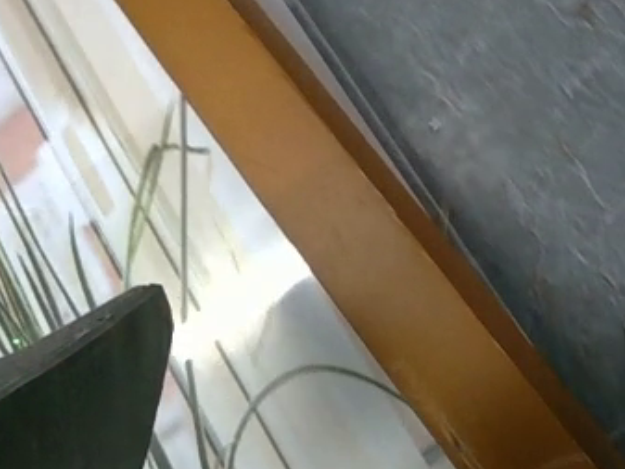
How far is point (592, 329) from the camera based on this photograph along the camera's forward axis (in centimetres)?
15.1

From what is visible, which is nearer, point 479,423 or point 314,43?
point 479,423

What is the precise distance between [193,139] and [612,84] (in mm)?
94

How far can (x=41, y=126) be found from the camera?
0.209 metres

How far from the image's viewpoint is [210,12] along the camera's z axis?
6.58 inches

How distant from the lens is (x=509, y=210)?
158 mm

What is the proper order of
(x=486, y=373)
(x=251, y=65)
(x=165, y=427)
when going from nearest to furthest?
(x=486, y=373) → (x=251, y=65) → (x=165, y=427)

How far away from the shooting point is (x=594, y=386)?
150mm

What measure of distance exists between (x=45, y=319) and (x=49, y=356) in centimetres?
10.0

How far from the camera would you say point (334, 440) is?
0.170 meters

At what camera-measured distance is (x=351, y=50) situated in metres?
0.174

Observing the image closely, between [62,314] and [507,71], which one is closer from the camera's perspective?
[507,71]

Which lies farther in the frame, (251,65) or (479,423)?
(251,65)

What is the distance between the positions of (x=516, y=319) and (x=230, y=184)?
0.231 feet

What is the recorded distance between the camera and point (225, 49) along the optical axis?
0.165 meters

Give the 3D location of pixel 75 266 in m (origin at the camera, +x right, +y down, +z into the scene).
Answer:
(-0.056, 0.007, 0.202)

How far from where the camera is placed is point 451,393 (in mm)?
143

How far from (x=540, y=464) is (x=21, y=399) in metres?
0.085

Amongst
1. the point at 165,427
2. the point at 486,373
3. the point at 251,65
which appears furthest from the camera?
the point at 165,427

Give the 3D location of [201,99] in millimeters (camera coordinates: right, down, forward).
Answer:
(-22, -28, 167)

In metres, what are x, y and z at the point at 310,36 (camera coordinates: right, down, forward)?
(0.000, -0.044, 0.178)

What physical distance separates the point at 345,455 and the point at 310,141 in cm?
6.5

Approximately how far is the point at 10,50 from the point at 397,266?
0.127m
